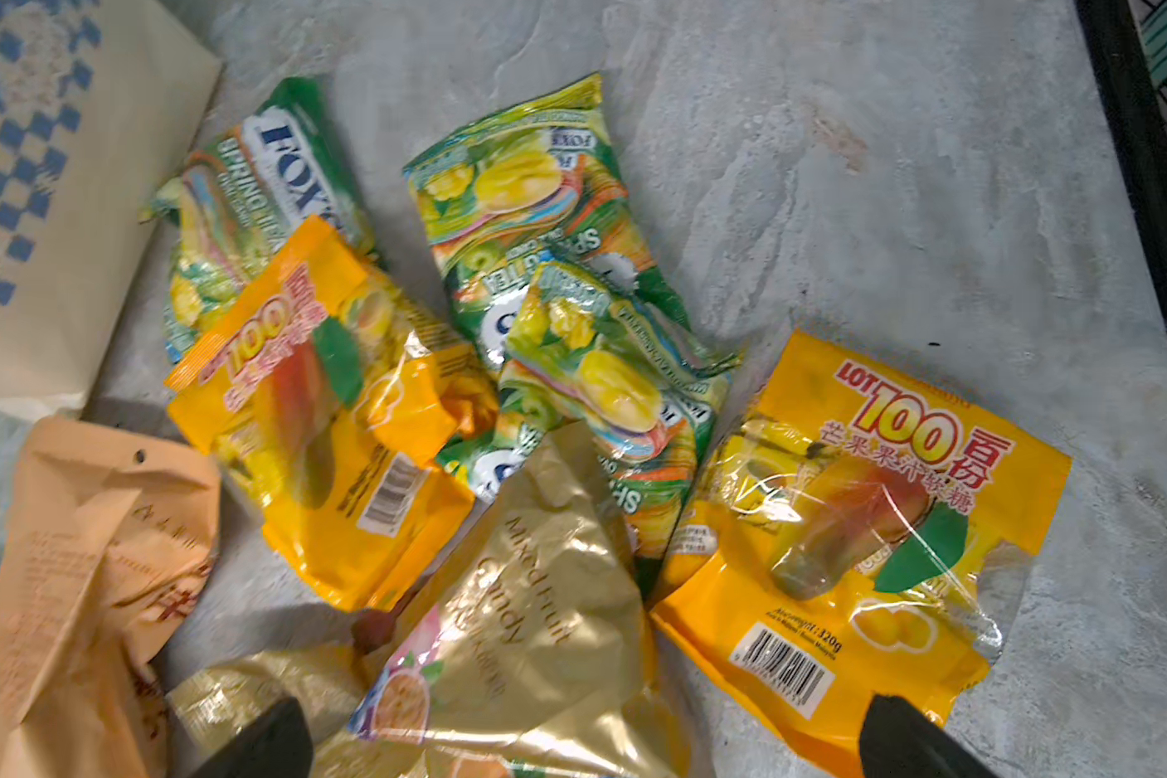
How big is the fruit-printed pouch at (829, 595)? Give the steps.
True size: about 16.7 cm
Endpoints: (758, 715), (950, 395)
Apparent size = sqrt((950 - 758)^2 + (715 - 395)^2) = 373 px
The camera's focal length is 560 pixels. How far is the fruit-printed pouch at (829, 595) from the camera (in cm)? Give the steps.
Depth = focal length * true size / apparent size = 560 * 16.7 / 373 = 25.1 cm
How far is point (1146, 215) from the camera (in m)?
0.325
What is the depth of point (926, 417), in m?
0.263
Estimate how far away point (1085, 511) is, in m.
0.294
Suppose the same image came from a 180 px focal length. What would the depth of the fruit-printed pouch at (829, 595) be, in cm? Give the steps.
Depth = focal length * true size / apparent size = 180 * 16.7 / 373 = 8.1 cm
